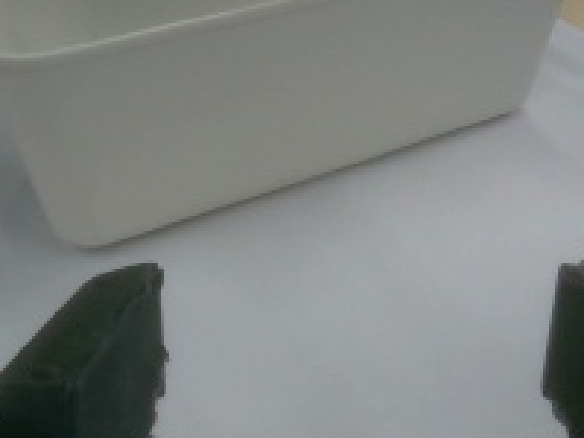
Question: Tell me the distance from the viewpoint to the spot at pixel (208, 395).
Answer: 219 mm

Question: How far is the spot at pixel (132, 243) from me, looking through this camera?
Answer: 276 mm

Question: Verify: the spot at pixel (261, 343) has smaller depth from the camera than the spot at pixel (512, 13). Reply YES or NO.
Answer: YES

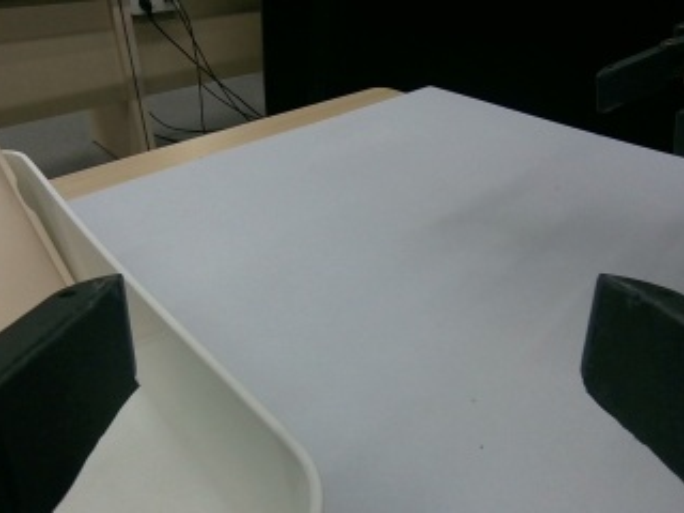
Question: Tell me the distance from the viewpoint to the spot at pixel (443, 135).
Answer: 574 mm

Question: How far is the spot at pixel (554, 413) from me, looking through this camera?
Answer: 253 mm

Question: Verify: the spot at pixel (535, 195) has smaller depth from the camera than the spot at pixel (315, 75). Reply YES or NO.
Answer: YES

